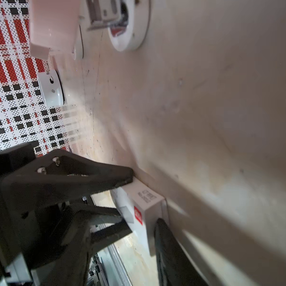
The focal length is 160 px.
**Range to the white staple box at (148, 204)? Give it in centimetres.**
9 centimetres

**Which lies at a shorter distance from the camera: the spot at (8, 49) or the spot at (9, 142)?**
the spot at (8, 49)

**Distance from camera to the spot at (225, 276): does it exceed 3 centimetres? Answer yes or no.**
yes

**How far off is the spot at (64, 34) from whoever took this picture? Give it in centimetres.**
6 centimetres

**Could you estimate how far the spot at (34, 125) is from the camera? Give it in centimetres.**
62 centimetres

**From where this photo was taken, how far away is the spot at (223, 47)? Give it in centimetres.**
5 centimetres

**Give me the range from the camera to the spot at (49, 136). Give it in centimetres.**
67 centimetres

